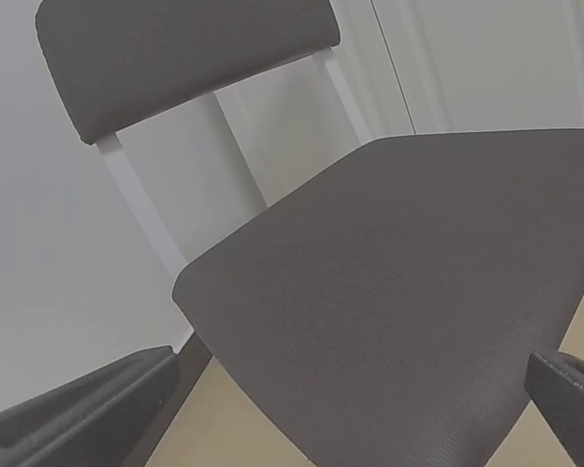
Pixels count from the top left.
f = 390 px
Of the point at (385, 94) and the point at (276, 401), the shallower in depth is the point at (276, 401).
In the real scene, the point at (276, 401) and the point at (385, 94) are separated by 24 in, point to point.
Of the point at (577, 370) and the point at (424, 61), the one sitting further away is the point at (424, 61).
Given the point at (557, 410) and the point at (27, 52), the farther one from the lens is the point at (27, 52).
